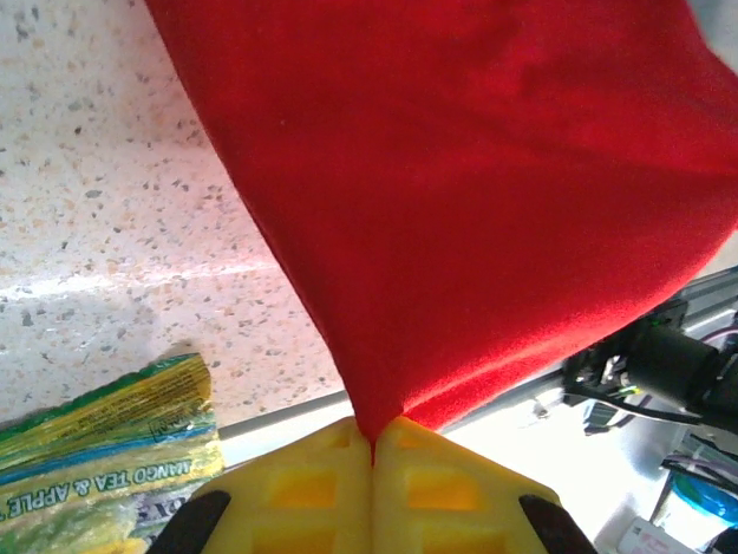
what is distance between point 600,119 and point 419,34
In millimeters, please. Estimated: 97 millimeters.
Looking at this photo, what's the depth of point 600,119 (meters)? 0.213 meters, roughly.
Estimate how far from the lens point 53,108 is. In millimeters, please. The camera is 136 millimeters from point 53,108.
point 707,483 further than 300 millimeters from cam yes
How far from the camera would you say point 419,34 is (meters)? I'd say 0.179 meters.
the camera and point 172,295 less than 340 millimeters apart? yes
